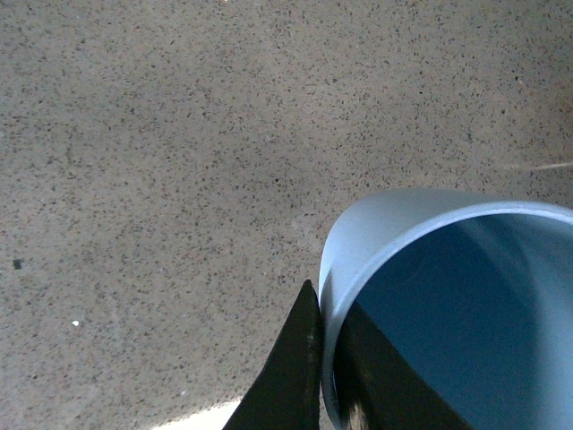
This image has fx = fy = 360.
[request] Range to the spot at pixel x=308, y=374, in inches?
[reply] 2.6 in
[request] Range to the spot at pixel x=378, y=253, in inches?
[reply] 2.9 in
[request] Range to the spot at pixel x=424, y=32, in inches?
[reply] 10.3 in
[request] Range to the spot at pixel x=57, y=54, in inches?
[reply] 10.1 in
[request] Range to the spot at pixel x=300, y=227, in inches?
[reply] 10.3 in
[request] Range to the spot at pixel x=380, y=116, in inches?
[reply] 10.3 in
